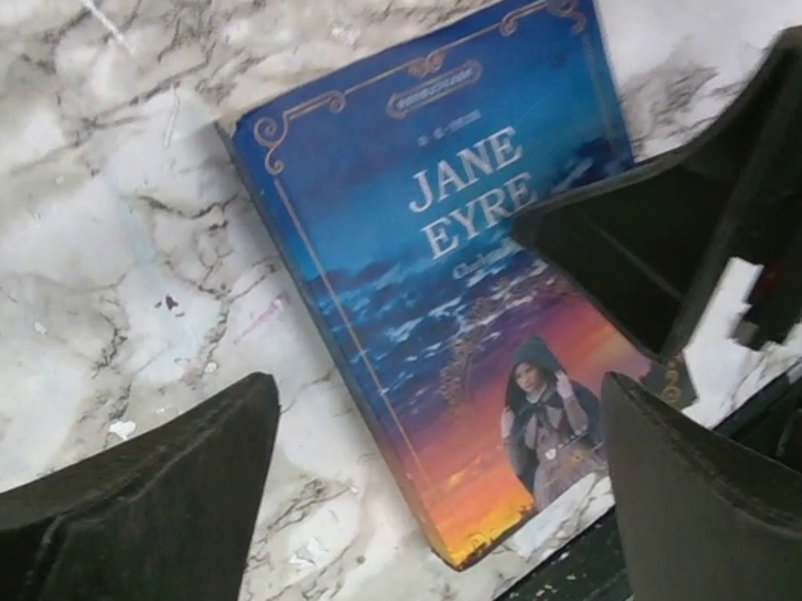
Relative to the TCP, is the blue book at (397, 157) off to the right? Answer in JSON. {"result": false}
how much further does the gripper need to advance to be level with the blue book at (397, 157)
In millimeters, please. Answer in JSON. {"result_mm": 108}
